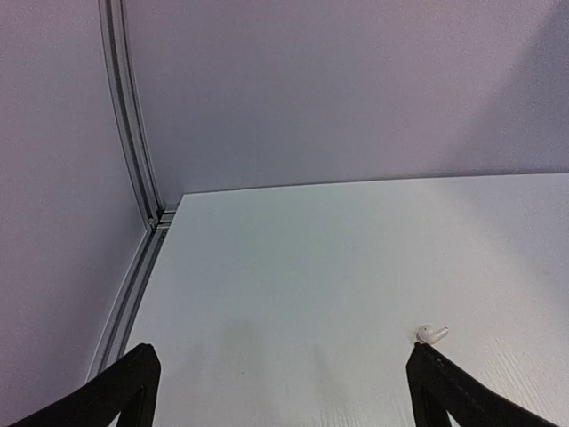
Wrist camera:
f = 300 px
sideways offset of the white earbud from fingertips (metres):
right 0.133
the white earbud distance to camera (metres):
0.240
